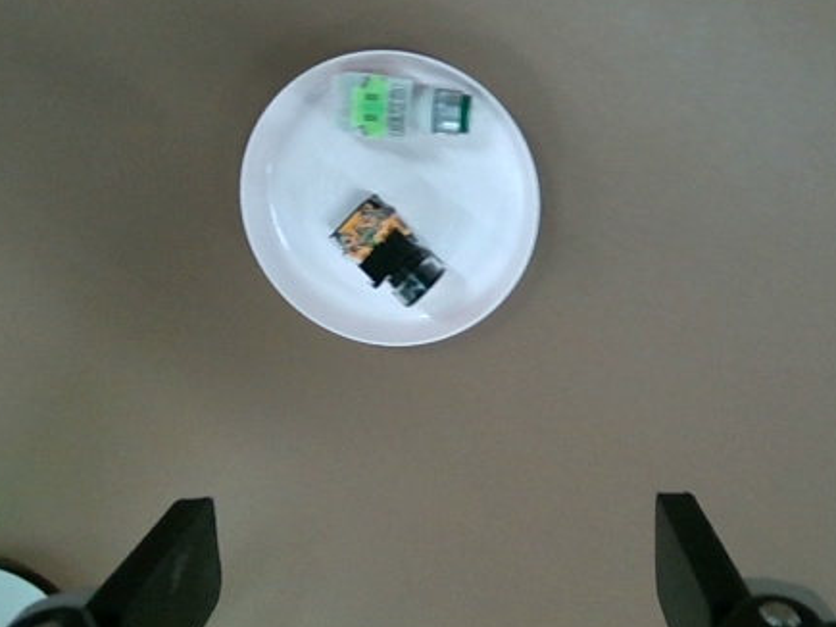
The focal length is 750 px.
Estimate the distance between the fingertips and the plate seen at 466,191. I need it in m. Distance is 0.309 metres.
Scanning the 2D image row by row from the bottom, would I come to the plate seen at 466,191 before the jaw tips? No.
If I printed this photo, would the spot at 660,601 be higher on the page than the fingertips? No.
